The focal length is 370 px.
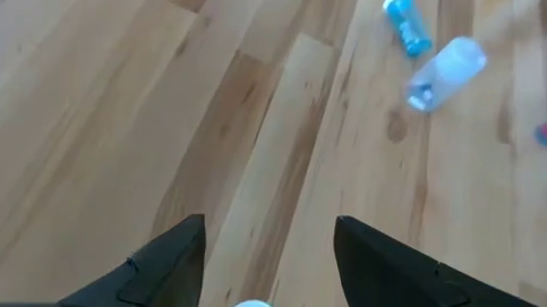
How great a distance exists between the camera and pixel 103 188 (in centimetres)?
23.2

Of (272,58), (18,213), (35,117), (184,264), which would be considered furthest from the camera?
(272,58)

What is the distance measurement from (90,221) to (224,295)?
97mm

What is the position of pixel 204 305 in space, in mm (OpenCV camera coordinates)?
(-43, 94, 219)

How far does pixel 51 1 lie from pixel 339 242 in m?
0.30

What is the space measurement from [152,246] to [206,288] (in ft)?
0.52

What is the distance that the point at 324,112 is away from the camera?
12.34 inches

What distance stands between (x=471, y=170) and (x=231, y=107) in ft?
0.71

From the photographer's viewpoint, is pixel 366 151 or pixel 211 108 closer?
pixel 211 108

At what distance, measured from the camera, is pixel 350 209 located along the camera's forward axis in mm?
280

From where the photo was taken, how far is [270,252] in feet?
0.81

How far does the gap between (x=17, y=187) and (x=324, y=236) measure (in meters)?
0.21

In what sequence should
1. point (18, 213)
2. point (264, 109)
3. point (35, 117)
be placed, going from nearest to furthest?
1. point (18, 213)
2. point (35, 117)
3. point (264, 109)

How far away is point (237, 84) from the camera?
0.986ft

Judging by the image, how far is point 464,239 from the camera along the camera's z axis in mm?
297

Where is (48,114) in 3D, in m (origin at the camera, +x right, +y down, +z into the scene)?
(-0.156, -0.027, 0.242)

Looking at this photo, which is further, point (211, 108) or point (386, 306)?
point (211, 108)

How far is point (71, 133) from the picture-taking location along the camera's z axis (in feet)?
0.79

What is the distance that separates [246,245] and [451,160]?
20.0 cm

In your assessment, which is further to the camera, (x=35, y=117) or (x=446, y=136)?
(x=446, y=136)

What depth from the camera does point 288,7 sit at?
0.36m

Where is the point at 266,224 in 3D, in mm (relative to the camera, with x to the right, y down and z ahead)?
(-5, 50, 254)

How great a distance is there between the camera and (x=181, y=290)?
74 millimetres
